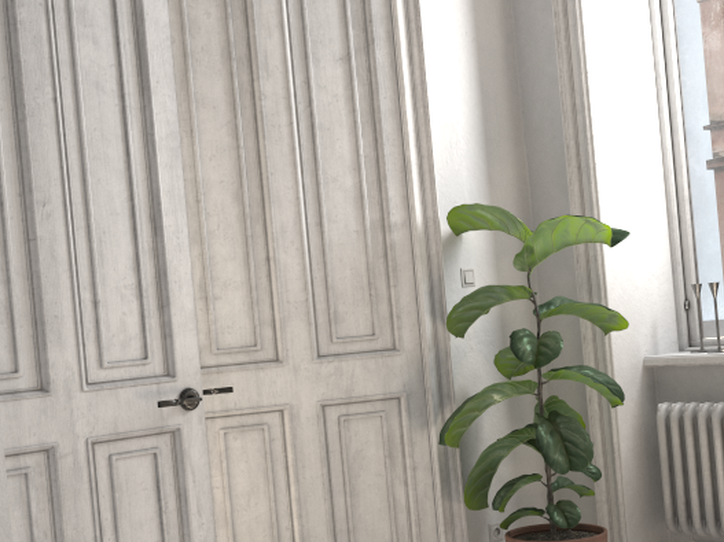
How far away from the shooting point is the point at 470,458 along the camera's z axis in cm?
510

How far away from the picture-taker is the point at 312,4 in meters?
4.95

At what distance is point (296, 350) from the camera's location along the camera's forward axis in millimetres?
4819

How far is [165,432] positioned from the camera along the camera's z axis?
4.18 meters

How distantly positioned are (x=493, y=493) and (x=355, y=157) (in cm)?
153

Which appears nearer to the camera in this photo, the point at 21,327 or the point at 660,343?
the point at 21,327

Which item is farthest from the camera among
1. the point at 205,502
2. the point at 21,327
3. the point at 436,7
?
the point at 436,7

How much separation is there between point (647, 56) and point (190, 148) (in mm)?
2091

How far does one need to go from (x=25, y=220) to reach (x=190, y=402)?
835 mm

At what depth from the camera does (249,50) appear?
485 cm

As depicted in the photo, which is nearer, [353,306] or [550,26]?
[353,306]

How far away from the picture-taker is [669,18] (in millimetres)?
5502

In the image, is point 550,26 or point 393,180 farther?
point 550,26

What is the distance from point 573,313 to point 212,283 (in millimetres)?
1440

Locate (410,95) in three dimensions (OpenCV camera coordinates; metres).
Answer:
(0.19, -0.71, 5.04)

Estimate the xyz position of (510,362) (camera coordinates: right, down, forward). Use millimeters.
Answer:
(604, 380, 5075)

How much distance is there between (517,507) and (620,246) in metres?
1.19

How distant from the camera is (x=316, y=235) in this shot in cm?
490

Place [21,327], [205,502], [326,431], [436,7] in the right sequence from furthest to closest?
[436,7] > [326,431] > [205,502] > [21,327]

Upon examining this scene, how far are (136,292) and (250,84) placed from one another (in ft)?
3.67

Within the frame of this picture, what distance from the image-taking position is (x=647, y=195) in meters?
5.43

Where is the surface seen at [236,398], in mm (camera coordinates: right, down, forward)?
(-488, 500, 4730)

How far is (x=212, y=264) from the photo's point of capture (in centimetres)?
475
